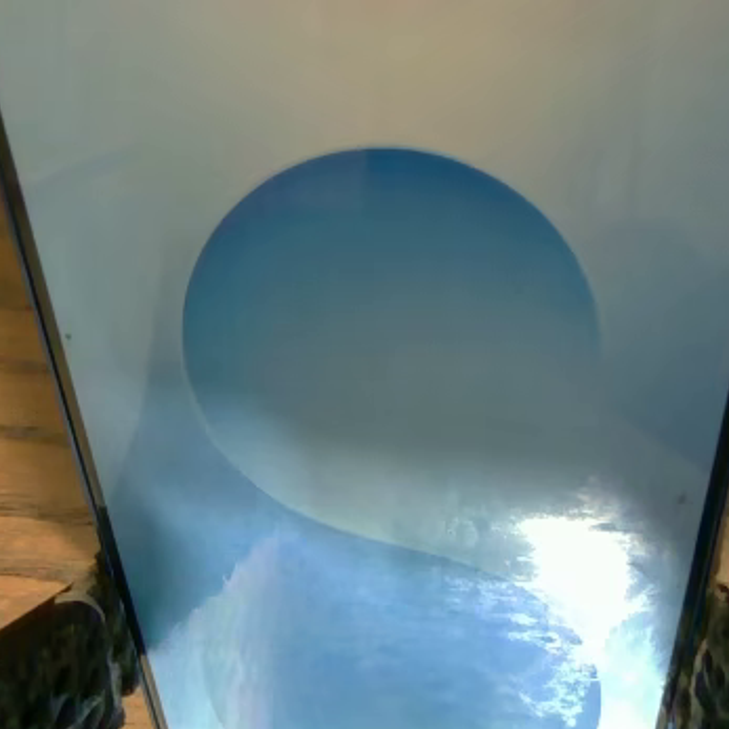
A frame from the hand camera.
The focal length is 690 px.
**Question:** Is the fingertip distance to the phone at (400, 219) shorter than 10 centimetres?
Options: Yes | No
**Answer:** Yes

